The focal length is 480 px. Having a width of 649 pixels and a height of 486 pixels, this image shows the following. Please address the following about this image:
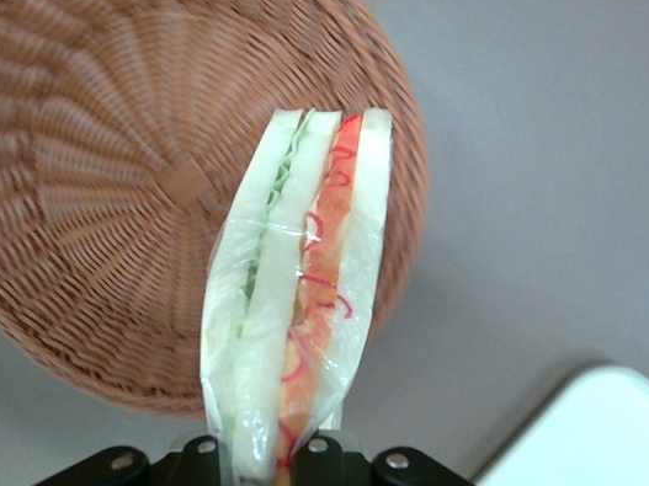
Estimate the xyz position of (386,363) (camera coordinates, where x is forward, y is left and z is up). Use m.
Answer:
(0.349, -0.045, -0.089)

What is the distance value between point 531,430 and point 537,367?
0.162ft

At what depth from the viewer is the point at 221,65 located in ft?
0.978

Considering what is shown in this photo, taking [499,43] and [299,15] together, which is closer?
[299,15]

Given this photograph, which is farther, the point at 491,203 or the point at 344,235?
the point at 491,203

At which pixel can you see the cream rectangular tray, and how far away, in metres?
(605, 447), 0.353 metres

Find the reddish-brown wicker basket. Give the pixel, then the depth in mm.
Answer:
[75, 188], 318 mm

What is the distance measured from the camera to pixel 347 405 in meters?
0.358

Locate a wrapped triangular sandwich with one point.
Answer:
(297, 311)

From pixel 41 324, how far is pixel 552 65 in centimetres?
36.5

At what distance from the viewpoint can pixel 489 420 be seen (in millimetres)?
355

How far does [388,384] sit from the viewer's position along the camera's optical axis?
0.353 meters

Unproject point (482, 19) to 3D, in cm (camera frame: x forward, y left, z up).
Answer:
(29.5, -9.6, 13.6)

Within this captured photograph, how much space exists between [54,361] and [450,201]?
0.277 m

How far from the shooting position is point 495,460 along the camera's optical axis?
0.361 m

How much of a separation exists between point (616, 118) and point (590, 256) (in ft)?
0.293

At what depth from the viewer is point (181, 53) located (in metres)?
0.298

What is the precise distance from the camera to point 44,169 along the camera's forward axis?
317mm

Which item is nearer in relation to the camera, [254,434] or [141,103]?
[254,434]

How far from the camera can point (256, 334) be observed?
0.460 feet
